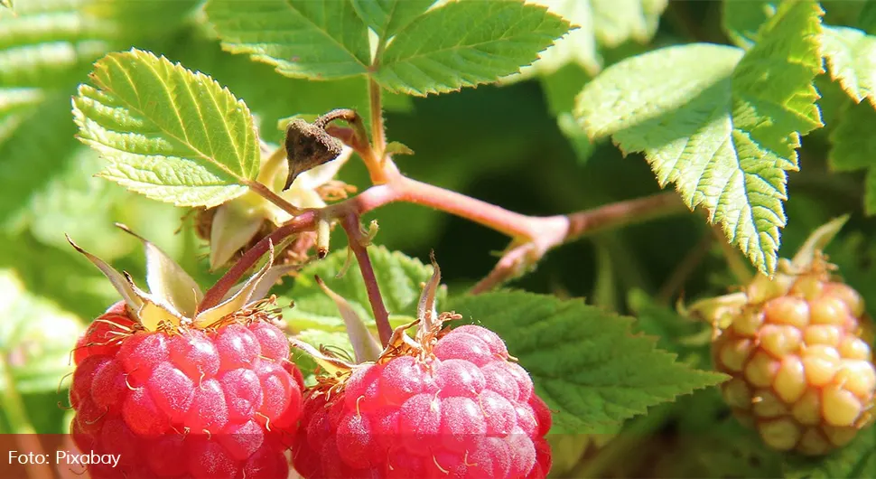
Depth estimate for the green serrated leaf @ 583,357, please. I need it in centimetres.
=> 11.5
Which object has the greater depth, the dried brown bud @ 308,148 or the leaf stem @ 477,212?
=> leaf stem
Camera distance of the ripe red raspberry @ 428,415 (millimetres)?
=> 93
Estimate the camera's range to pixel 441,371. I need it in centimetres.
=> 9.5
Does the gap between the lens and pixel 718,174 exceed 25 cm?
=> no
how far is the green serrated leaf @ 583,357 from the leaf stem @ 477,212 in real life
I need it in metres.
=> 0.015
